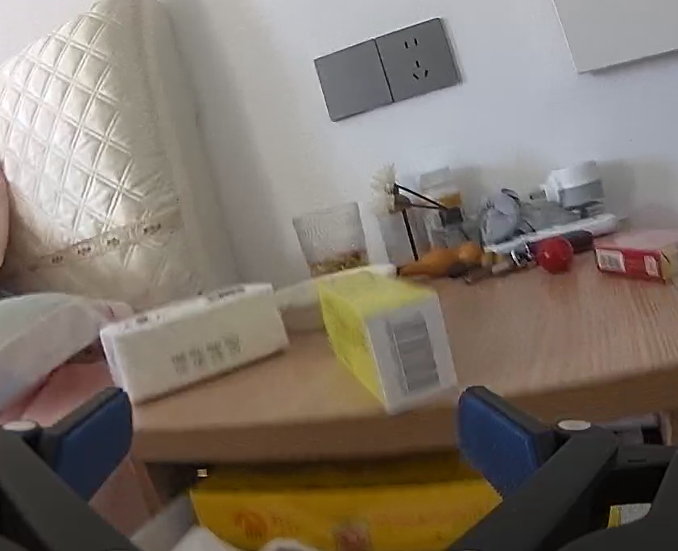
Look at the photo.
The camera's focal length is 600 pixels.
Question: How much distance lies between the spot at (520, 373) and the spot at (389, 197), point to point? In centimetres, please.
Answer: 39.1

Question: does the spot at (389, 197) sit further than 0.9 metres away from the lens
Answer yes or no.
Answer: no

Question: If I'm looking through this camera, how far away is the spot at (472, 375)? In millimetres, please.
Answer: 312

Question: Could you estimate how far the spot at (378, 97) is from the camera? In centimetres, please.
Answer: 72.3

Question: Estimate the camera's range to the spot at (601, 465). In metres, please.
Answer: 0.079

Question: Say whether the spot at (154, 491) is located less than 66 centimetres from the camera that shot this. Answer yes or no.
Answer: yes

